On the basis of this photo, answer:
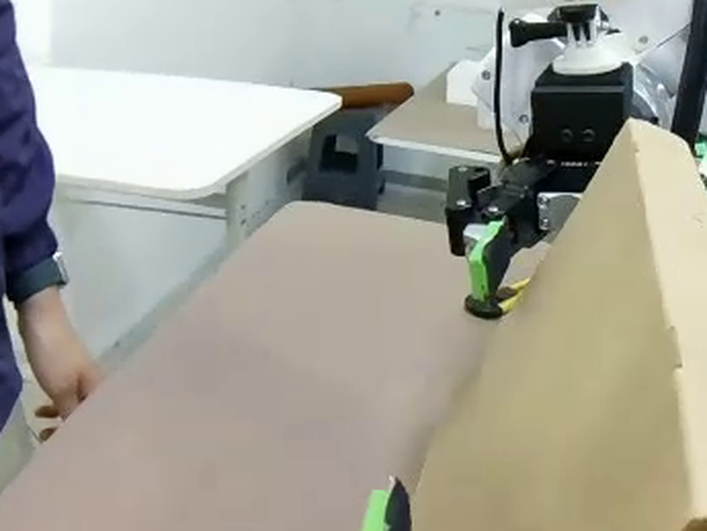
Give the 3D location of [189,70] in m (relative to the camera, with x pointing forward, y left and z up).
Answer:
(2.348, 0.547, 0.637)

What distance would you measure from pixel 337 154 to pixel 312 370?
8.500 feet

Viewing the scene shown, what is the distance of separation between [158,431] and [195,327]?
0.134 metres

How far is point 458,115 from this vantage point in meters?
1.874

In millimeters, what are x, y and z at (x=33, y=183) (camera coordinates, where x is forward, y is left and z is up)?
(573, 265, 69)

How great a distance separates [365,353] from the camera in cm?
58.8

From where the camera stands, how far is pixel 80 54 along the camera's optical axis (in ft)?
5.803

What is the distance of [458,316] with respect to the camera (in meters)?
0.651

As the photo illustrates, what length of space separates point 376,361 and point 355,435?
92 mm

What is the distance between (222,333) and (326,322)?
0.090 meters

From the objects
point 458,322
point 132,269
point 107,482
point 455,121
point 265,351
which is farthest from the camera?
point 132,269

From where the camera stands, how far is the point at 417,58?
121.28 inches

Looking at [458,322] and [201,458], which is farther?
[458,322]

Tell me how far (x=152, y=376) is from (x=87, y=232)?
1.425 meters

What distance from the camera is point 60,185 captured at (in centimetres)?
93.6

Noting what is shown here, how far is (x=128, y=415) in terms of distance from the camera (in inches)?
19.64

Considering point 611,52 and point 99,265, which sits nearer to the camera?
point 611,52

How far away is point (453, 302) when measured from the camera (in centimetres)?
67.0

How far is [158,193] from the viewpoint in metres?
0.907

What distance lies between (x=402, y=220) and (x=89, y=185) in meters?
0.417

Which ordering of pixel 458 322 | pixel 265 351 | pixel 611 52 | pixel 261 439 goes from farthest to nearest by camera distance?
pixel 458 322 → pixel 265 351 → pixel 261 439 → pixel 611 52

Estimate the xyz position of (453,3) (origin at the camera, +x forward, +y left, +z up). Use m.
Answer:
(2.953, -0.397, 1.101)

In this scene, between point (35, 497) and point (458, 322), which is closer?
point (35, 497)
